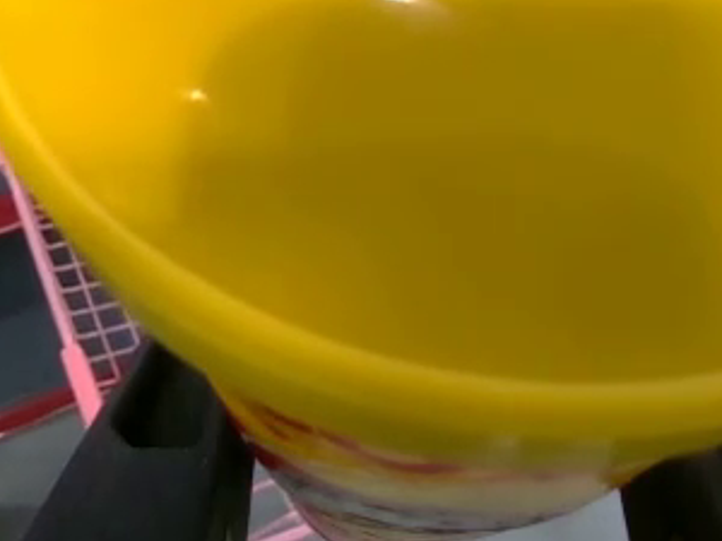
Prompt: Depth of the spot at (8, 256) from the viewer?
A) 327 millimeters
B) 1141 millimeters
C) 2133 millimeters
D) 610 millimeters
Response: B

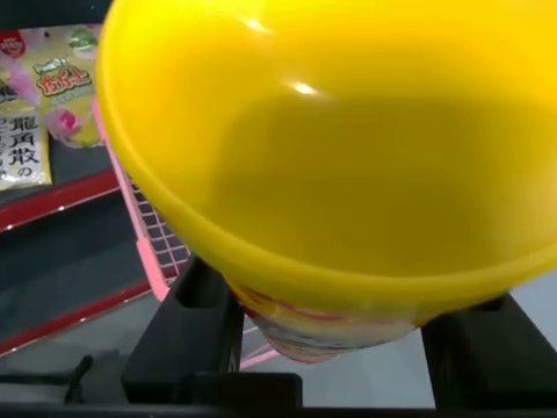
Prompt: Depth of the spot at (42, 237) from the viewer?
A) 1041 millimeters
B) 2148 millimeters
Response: A

